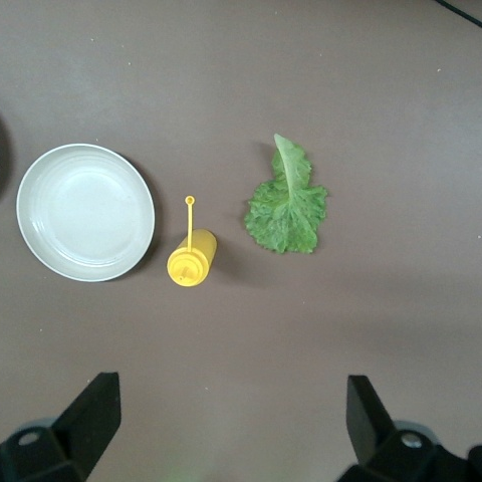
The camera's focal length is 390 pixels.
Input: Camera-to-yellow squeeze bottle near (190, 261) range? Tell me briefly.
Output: About 43.7 centimeters.
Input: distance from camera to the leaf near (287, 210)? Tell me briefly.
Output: Depth: 55.6 centimeters.
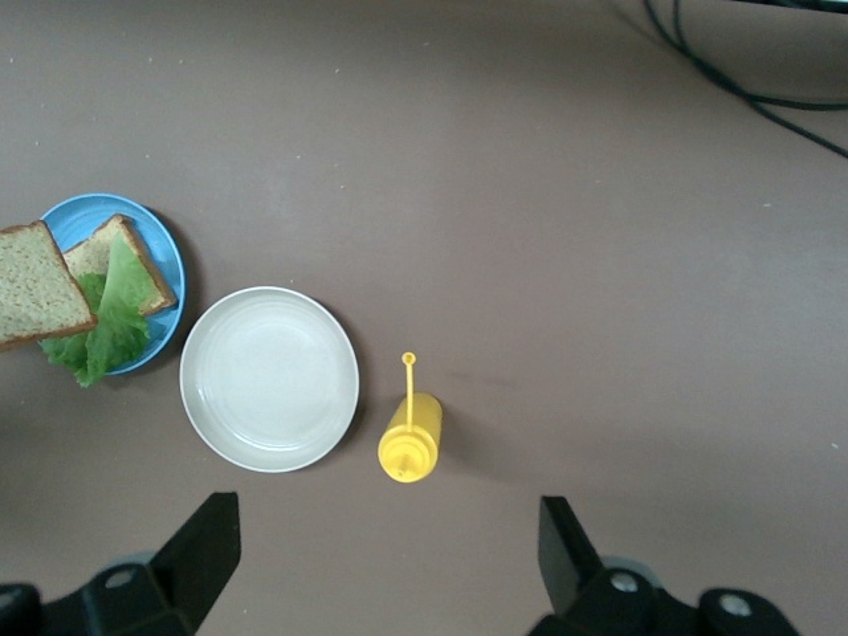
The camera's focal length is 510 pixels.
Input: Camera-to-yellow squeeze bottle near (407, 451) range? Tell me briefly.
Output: About 40.8 centimeters.
